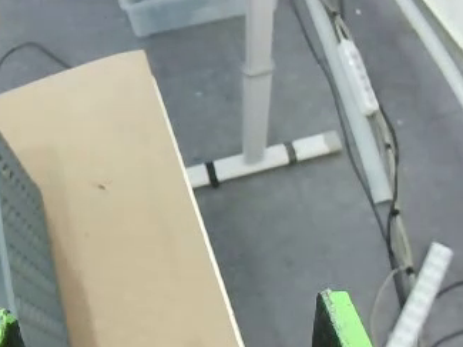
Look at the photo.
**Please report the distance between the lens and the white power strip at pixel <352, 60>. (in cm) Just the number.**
149.9

